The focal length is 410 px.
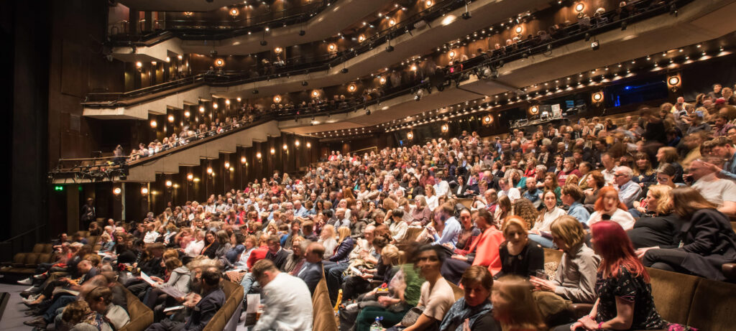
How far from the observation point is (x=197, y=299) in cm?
481

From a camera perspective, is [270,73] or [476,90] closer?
[476,90]

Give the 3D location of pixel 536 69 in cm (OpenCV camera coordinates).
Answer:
(585, -334, 1421)

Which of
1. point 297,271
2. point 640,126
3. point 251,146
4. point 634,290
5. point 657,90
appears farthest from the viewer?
point 251,146

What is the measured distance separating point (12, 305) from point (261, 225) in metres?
4.90

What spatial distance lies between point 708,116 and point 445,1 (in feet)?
37.4

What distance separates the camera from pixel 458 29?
55.1ft

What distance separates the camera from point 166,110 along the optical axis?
19.7m

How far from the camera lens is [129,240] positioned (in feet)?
24.5

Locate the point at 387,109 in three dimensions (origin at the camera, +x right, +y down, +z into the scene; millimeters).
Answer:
(928, -2730, 19953)

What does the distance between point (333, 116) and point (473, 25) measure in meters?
9.03

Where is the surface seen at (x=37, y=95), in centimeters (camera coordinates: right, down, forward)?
(-1246, -265, 1542)

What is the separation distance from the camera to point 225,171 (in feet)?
70.5

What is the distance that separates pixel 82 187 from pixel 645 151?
1867 centimetres

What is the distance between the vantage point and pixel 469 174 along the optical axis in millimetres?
9719

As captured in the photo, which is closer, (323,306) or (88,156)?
(323,306)

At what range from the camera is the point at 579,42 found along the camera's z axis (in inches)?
492

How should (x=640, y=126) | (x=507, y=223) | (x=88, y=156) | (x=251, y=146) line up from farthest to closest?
(x=251, y=146) > (x=88, y=156) > (x=640, y=126) > (x=507, y=223)

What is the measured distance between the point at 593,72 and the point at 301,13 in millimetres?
15715

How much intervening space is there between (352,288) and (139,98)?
17411 mm

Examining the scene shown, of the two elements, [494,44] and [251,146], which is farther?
[251,146]

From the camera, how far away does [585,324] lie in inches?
92.0

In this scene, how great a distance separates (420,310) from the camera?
3037 mm
